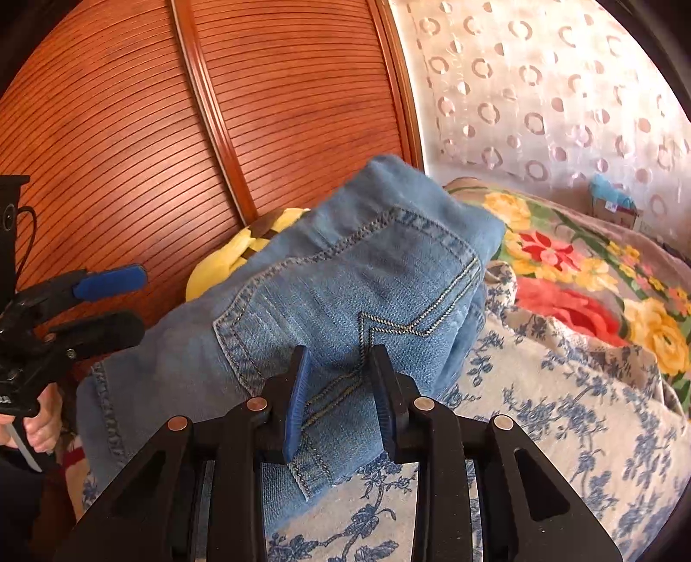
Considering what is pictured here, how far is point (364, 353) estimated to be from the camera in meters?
0.12

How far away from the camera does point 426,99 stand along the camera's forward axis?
1497mm

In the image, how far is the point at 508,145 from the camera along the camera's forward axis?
1.29 meters

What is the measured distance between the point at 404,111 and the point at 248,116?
0.64 metres

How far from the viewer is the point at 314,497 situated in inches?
3.46

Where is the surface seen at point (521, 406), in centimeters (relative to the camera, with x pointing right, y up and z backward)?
(13.1, -8.5, -14.2)

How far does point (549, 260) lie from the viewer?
610mm

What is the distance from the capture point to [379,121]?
2.675ft

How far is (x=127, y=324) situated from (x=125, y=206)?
576 millimetres

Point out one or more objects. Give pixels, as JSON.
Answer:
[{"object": "bed", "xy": [562, 389]}]

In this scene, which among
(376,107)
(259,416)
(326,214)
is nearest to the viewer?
(259,416)

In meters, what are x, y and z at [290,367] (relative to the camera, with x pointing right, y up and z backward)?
(-0.018, -0.031, -0.098)

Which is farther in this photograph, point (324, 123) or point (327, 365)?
point (324, 123)

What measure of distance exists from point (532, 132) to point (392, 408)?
1.85 metres

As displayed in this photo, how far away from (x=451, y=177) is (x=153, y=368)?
6.979 ft

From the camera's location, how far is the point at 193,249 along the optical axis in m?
0.61

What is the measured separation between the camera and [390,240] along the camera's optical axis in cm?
14.1

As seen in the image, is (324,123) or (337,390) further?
(324,123)
